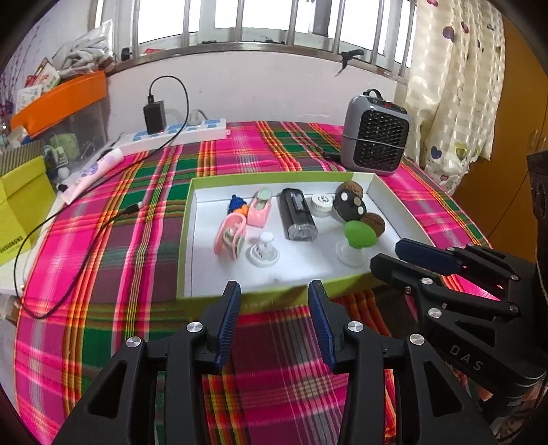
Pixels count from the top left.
Checking: how far is the surface at <312, 391> from the surface at <277, 207>? Roughly is fine. 19 cm
Checking: how far is the surface at <400, 250> from the surface at <139, 206>? Roughly is fine. 29 cm
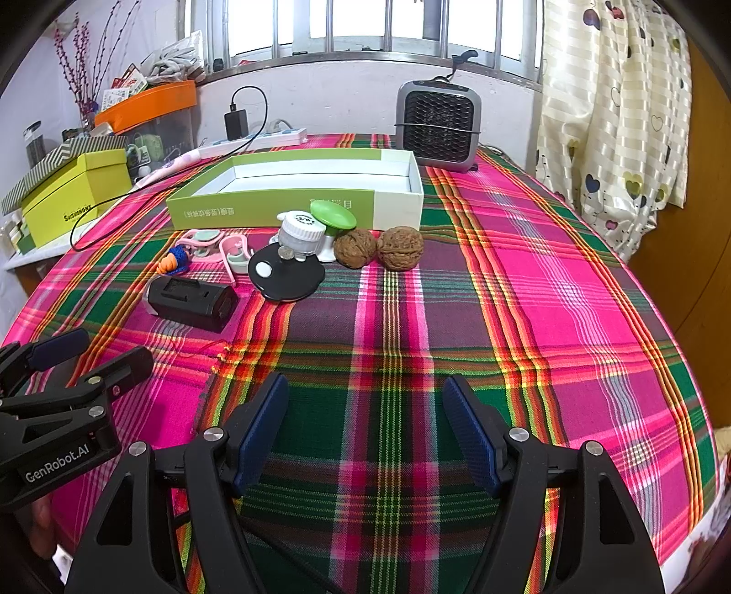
Checking: how far is the surface at <324, 182> from the surface at <566, 337>? Roughly is fine. 29 cm
Checking: how far is the surface at <509, 224> from the surface at <455, 513>? Roughly is fine. 25 cm
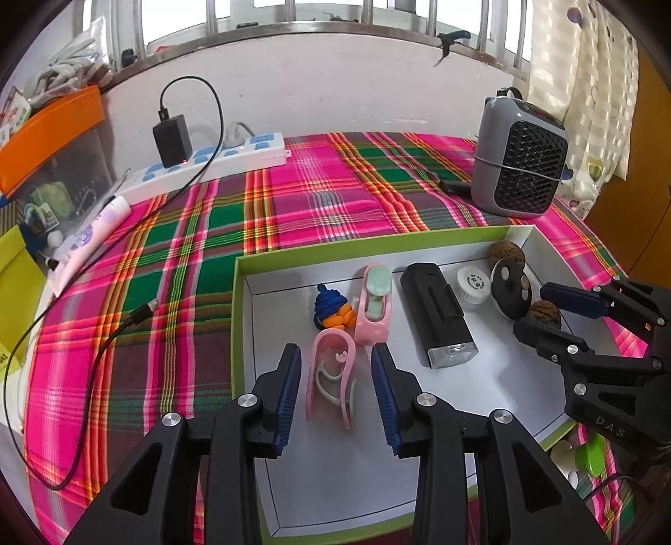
Checking: how far is the surface at <540, 321> from the surface at <511, 135>? Roughly is fine. 17 cm
Checking: how far is the surface at <130, 288> from the surface at <347, 341>? Roughly is fine. 19 cm
